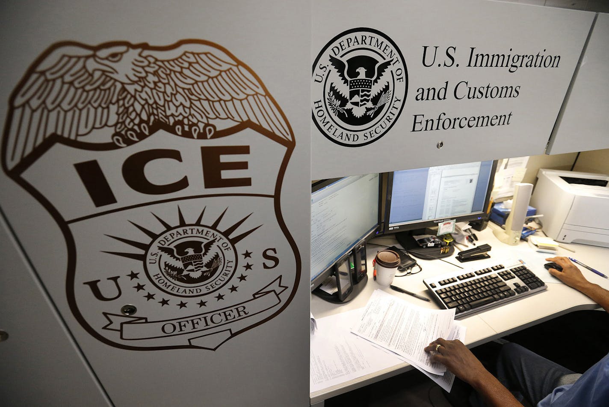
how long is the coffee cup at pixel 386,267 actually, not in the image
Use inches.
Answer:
4.4 in.
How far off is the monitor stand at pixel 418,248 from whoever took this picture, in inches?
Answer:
46.6 in.
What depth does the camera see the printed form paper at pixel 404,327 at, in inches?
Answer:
34.9 in.
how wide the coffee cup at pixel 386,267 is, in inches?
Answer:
2.7 in.
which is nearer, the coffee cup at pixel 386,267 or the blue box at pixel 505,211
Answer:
The coffee cup.
